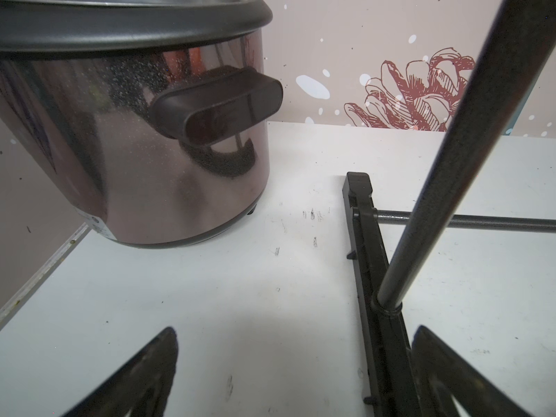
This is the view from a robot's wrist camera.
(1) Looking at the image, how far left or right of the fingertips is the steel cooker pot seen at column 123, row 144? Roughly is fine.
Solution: 10cm to the left
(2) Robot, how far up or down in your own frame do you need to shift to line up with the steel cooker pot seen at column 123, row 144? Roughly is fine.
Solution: 6cm up
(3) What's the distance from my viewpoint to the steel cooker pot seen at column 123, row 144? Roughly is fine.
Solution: 14cm
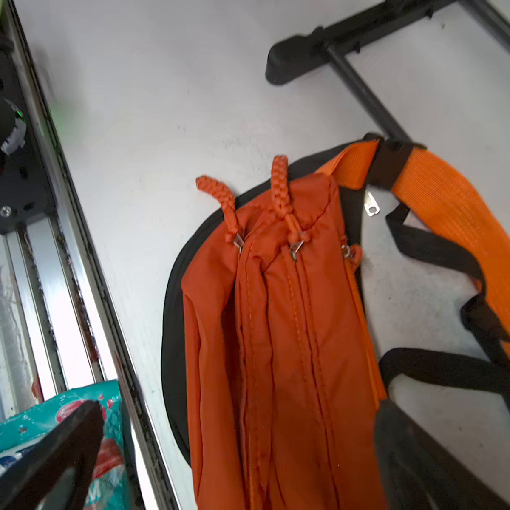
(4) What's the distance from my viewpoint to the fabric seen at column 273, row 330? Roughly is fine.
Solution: 21cm
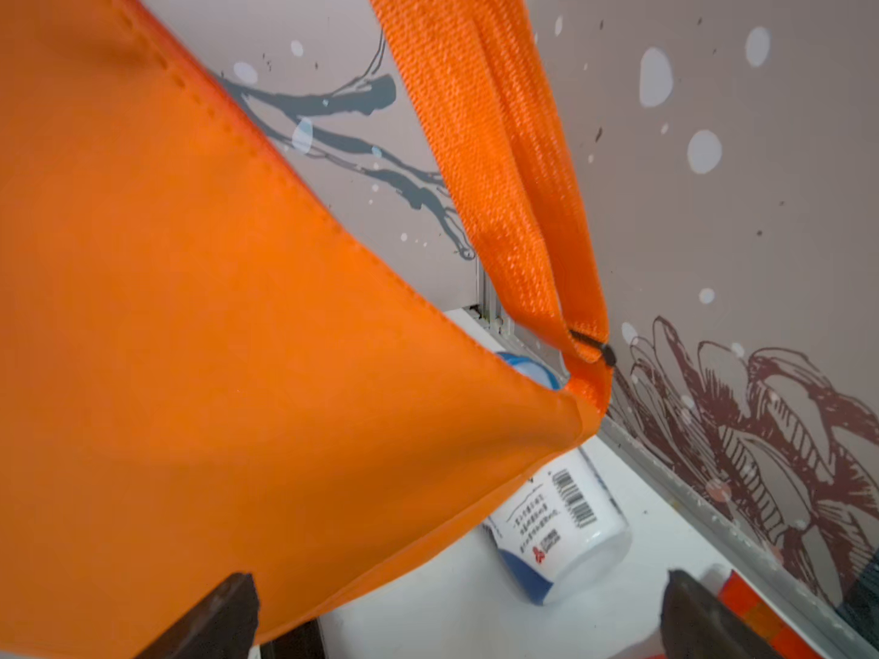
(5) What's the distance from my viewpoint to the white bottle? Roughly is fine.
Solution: 19cm
